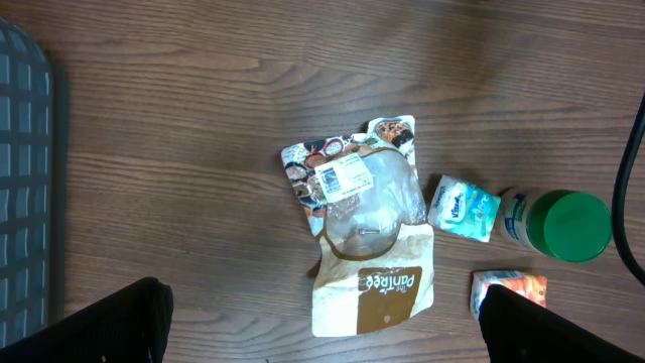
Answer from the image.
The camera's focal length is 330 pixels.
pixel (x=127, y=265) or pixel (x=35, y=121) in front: Pixel (x=35, y=121).
